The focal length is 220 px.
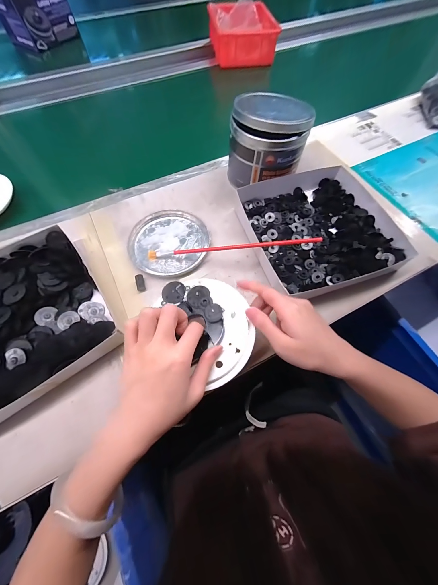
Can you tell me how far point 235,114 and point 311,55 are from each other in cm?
170.1

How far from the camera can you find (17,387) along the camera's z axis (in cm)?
24.3

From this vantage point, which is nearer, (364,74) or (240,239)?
(240,239)

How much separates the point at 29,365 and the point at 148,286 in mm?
166

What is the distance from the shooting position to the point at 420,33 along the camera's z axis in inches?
43.71

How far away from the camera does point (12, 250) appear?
1.031 ft

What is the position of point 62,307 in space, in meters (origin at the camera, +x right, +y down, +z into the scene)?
(-0.213, 0.021, 0.300)

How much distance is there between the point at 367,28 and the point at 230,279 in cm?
183.5

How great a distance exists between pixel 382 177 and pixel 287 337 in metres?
0.430

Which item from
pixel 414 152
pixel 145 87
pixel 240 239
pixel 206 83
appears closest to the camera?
pixel 240 239

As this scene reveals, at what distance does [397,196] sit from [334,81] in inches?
65.40

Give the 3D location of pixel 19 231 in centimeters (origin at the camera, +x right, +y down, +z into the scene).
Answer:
(-34.6, -10.5, 38.1)

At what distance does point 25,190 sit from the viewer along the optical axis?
2.224 feet

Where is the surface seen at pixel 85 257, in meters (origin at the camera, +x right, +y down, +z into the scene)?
(-0.210, -0.056, 0.348)

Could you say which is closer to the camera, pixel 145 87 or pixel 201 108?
pixel 145 87

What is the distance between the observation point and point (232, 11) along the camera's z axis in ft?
2.226

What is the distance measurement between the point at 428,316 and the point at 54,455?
3.562 ft

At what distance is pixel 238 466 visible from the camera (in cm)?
31.6

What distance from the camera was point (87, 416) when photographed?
0.841ft

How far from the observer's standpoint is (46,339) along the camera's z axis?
0.897 feet

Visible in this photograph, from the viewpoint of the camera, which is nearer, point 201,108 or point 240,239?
point 240,239

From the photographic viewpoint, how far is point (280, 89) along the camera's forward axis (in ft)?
5.191

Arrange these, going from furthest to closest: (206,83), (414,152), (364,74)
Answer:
(364,74)
(206,83)
(414,152)
